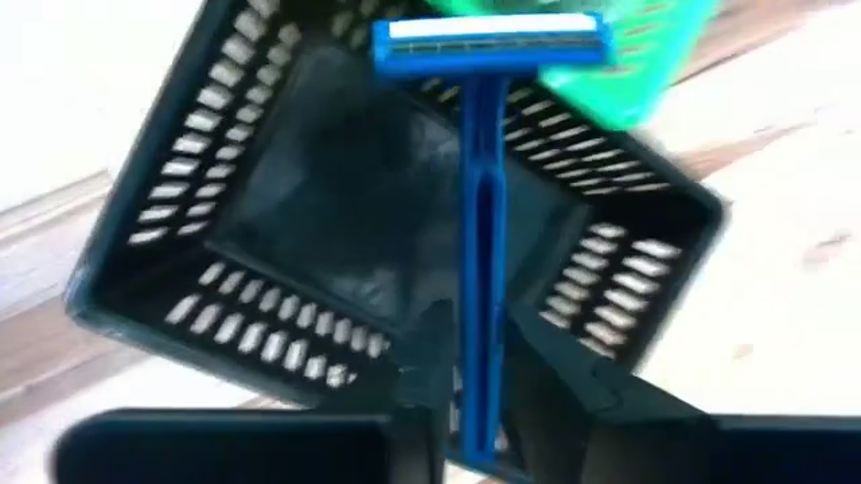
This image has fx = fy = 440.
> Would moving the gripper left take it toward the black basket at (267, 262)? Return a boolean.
True
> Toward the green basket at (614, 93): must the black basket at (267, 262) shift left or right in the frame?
Right.
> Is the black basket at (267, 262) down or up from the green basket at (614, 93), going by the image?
Down.
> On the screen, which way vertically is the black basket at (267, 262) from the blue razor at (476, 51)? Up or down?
Down.
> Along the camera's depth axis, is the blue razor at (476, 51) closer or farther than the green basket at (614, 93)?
Closer.
